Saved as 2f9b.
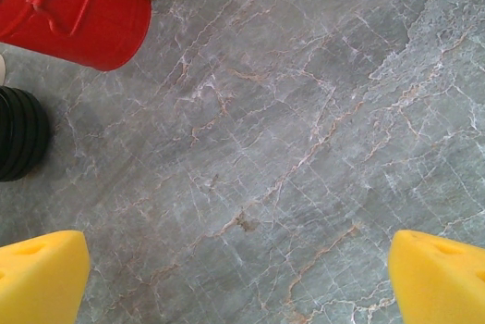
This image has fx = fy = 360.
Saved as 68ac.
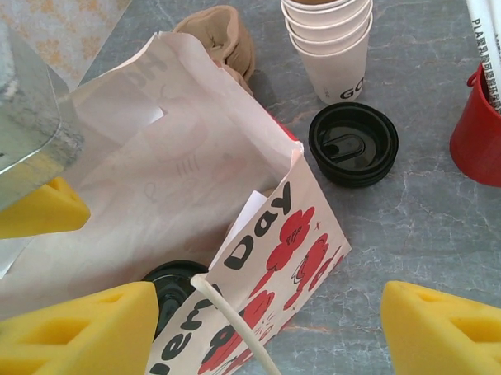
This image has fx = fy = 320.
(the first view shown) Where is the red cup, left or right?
left

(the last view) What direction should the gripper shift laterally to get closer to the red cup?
right

